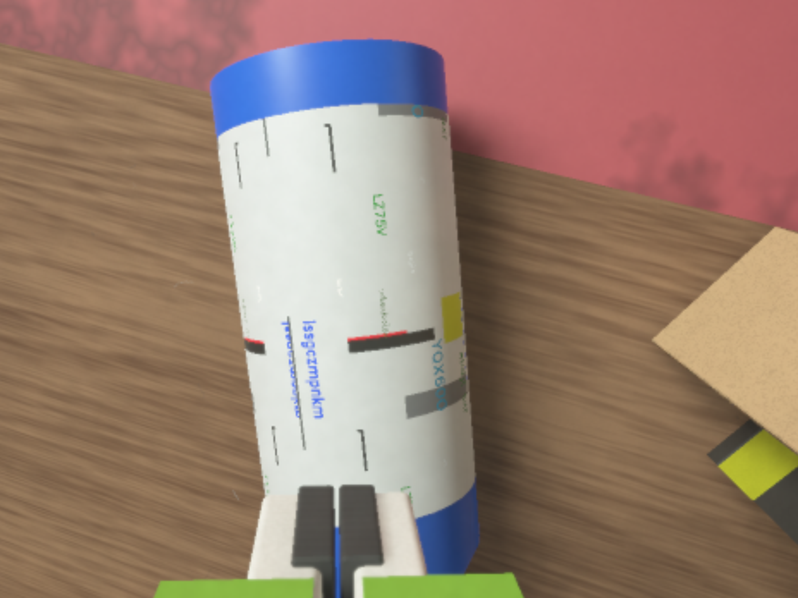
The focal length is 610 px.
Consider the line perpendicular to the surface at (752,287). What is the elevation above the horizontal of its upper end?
~19°
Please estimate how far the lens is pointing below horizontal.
~80°
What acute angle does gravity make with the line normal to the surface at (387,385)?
~26°
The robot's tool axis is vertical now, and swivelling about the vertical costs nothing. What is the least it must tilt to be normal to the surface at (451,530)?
~53°
